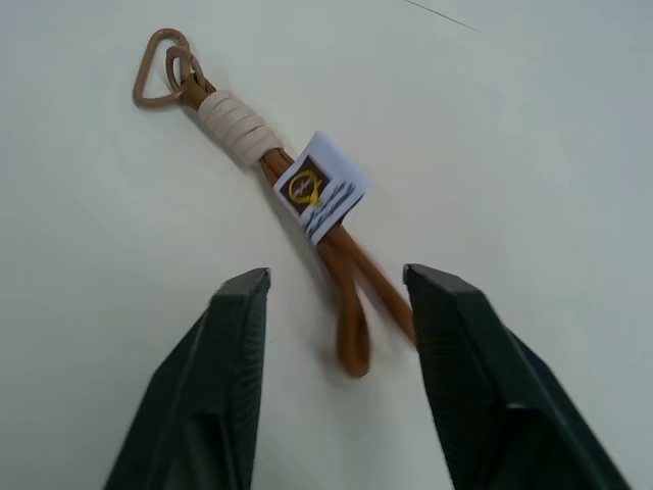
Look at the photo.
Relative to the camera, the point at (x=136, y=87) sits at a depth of 16 cm.
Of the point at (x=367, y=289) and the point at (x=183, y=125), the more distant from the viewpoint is the point at (x=183, y=125).
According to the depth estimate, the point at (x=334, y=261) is 14 cm from the camera.
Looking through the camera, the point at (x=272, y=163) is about 15 cm away.
